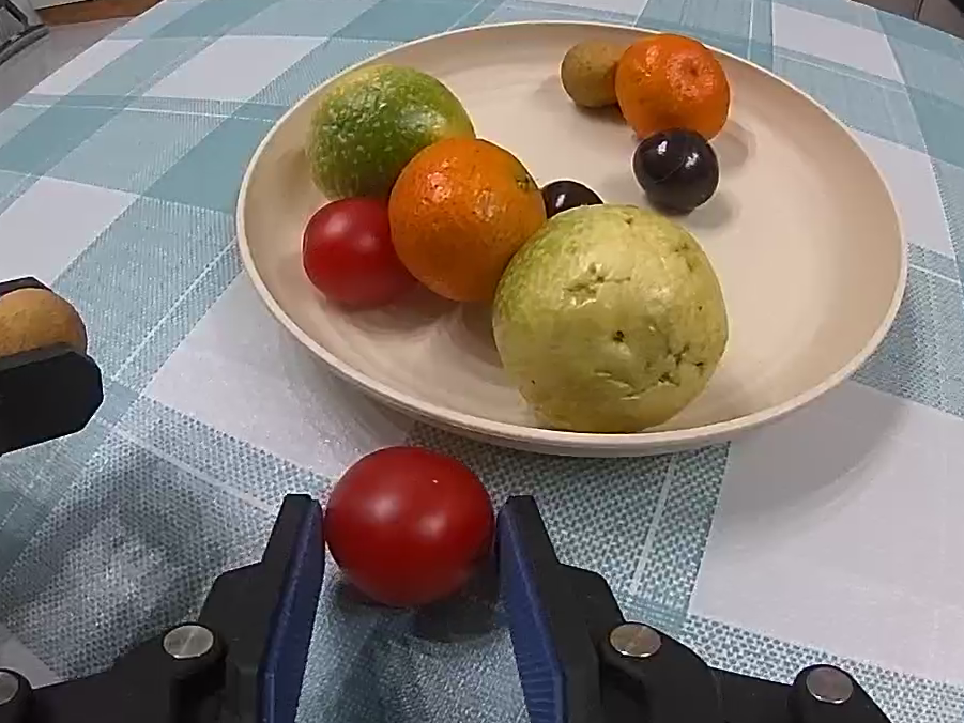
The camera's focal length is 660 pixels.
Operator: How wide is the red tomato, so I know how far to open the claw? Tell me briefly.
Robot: Just about 1.2 inches.
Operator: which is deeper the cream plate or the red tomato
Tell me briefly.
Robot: Probably the cream plate.
